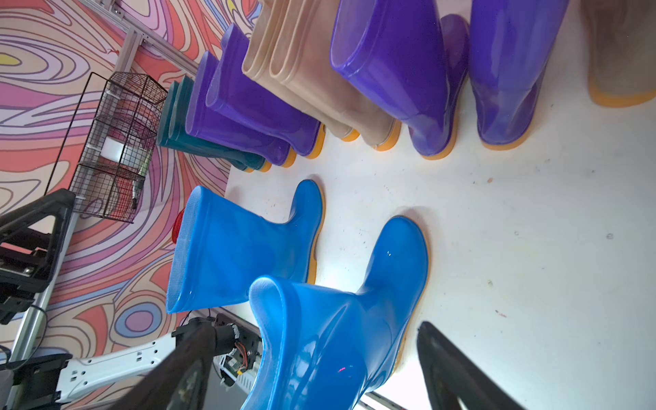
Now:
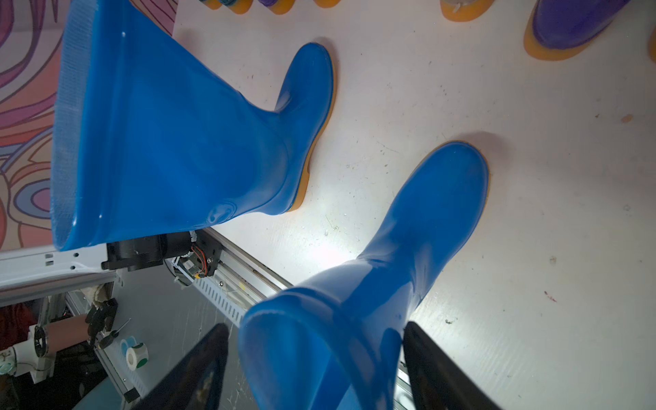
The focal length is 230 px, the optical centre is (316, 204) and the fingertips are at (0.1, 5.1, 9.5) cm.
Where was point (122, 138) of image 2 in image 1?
[203, 250]
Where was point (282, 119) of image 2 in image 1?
[289, 226]
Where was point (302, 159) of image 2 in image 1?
[307, 250]
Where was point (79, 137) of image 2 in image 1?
[186, 253]
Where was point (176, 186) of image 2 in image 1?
[227, 273]
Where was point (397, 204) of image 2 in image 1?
[369, 262]
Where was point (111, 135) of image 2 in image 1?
[199, 248]
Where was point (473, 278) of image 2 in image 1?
[444, 313]
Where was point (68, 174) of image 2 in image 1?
[177, 272]
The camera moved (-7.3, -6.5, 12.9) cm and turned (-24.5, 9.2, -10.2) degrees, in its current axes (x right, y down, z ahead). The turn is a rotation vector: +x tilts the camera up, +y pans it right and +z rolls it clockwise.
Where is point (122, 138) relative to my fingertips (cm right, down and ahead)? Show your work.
Same point in image 1: (203, 250)
Lens distortion: small
Corrected for the turn = (203, 250) rotated by (24.5, -9.2, 10.2) degrees = (151, 122)
Shift in x = 151 - 122 = 29 px
Pixels from centre = 151 - 316 = -165 px
Depth = (focal length * move right - pixels from centre * move ahead) / shift = (230 * (-7.3) - (-165) * 12.9) / 29 = (-1679 - (-2128.5)) / 29 = 449.5 / 29 = 15.5 cm
Right of the camera ~ -13.1 cm
Down from the camera ~ -4.2 cm
Offset = (right, down, depth) - fingertips = (-13.1, -4.2, 15.5) - (0.1, 5.1, 9.5) = (-13.2, -9.3, 6.0) cm
Between the fingers? no
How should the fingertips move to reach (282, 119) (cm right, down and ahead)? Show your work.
Same point in image 1: (289, 226)
Lens distortion: small
Corrected for the turn = (289, 226) rotated by (24.5, -9.2, 10.2) degrees = (253, 115)
Shift in x = 253 - 282 = -29 px
Pixels from centre = 253 - 316 = -63 px
Depth = (focal length * move right - pixels from centre * move ahead) / shift = (230 * (-7.3) - (-63) * 12.9) / (-29) = (-1679 - (-812.7)) / (-29) = -866.3 / (-29) = 29.9 cm
Right of the camera ~ -4.5 cm
Down from the camera ~ -10.4 cm
Offset = (right, down, depth) - fingertips = (-4.5, -10.4, 29.9) - (0.1, 5.1, 9.5) = (-4.6, -15.5, 20.4) cm
Between the fingers? no
